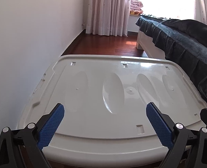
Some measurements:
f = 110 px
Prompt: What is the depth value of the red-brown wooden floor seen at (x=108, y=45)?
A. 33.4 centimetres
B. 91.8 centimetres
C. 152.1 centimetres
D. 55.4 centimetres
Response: C. 152.1 centimetres

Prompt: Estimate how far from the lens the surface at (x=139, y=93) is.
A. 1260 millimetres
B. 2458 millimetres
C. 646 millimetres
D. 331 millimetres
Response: D. 331 millimetres

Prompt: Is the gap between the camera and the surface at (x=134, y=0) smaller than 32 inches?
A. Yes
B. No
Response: B. No

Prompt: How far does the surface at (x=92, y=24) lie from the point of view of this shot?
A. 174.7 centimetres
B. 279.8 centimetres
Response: A. 174.7 centimetres

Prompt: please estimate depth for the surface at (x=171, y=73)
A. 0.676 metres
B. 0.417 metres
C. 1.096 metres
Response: B. 0.417 metres

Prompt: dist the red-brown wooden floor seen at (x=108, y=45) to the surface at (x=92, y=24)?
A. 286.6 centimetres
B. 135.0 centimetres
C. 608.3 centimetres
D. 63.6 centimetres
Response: D. 63.6 centimetres

